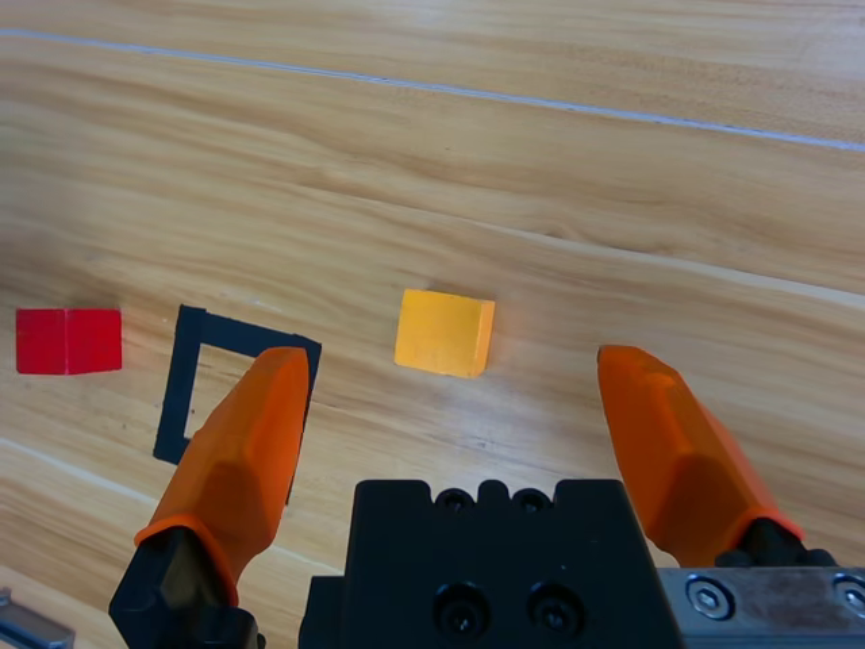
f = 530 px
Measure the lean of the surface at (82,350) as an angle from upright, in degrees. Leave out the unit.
2
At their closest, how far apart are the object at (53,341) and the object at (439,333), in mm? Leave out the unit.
204
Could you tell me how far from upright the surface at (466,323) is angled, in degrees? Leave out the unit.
89
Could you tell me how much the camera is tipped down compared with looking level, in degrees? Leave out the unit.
75
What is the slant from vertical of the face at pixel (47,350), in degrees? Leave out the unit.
89
